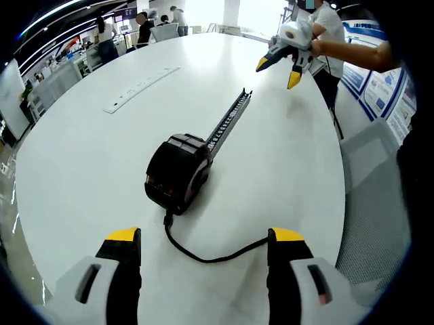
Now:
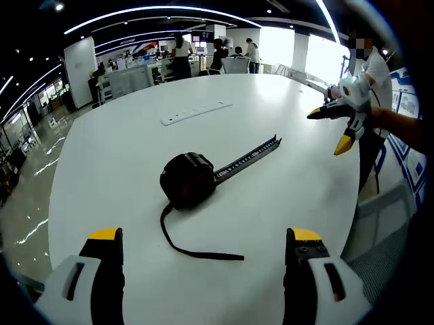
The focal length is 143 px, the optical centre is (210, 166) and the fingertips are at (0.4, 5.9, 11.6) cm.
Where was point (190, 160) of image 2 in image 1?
[181, 146]
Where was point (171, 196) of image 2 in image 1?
[168, 202]
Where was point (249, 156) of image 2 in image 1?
[229, 118]
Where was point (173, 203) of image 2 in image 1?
[173, 209]
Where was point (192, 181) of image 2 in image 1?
[195, 173]
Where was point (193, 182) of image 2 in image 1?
[196, 174]
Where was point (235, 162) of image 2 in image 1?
[216, 128]
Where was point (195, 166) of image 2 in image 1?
[194, 152]
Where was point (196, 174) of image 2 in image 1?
[198, 162]
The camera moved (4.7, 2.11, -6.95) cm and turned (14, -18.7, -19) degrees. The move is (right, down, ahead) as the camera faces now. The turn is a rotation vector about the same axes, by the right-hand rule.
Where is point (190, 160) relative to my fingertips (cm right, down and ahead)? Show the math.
Same point in image 1: (181, 146)
Lens distortion: small
Corrected for the turn = (181, 146) rotated by (-14, 18.7, 19) degrees = (230, 180)
Shift in x = 230 − 190 = 40 px
Pixels from centre = 230 − 210 = 20 px
Depth = (focal length × move right − pixels from centre × move ahead) / shift = (143 × 4.7 − 20 × (-6.95)) / 40 = (672.1 − (-139)) / 40 = 811.1 / 40 = 20.3 cm
Right of the camera ≈ -3.0 cm
Down from the camera ≈ -0.9 cm
From the fingertips = (right, down, depth) − fingertips = (-3.0, -0.9, 20.3) − (0.4, 5.9, 11.6) = (-3.4, -6.8, 8.7) cm
Between the fingers? no
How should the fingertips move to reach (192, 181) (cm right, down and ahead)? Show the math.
Same point in image 1: (195, 173)
Lens distortion: small
Corrected for the turn = (195, 173) rotated by (-14, 18.7, 19) degrees = (234, 212)
Shift in x = 234 − 192 = 42 px
Pixels from centre = 234 − 210 = 24 px
Depth = (focal length × move right − pixels from centre × move ahead) / shift = (143 × 4.7 − 24 × (-6.95)) / 42 = (672.1 − (-166.8)) / 42 = 838.9 / 42 = 20.0 cm
Right of the camera = (x − centre x) × depth / focal length = (192 − 210) × 20.0 / 143 = -2.5 cm
Down from the camera = (y − centre y) × depth / focal length = (181 − 166) × 20.0 / 143 = 2.1 cm
From the fingertips = (right, down, depth) − fingertips = (-2.5, 2.1, 20.0) − (0.4, 5.9, 11.6) = (-2.9, -3.8, 8.4) cm
Between the fingers? no
